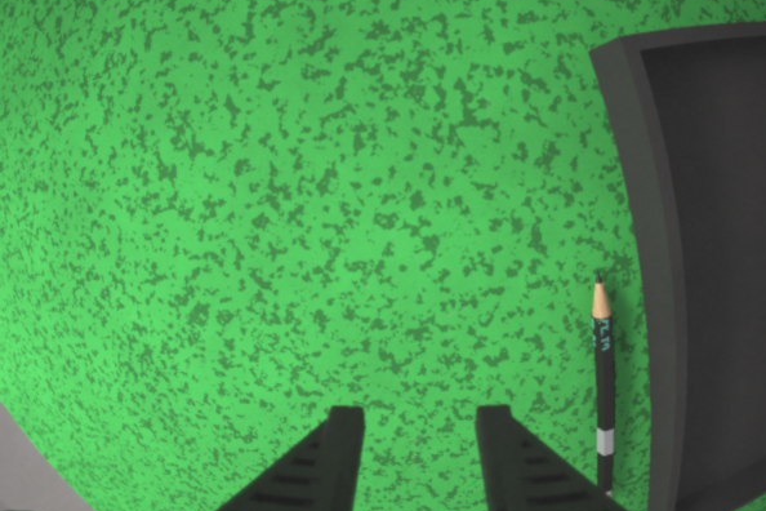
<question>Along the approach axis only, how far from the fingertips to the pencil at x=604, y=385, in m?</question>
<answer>about 0.069 meters</answer>
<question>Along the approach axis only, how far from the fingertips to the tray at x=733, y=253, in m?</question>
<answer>about 0.075 meters</answer>
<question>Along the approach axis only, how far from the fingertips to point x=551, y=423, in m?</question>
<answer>about 0.078 meters</answer>
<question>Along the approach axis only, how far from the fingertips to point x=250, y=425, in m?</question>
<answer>about 0.083 meters</answer>
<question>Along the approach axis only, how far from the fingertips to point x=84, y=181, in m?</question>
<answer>about 0.089 meters</answer>
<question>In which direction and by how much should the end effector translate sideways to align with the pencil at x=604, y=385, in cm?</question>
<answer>8.4 centimeters right</answer>
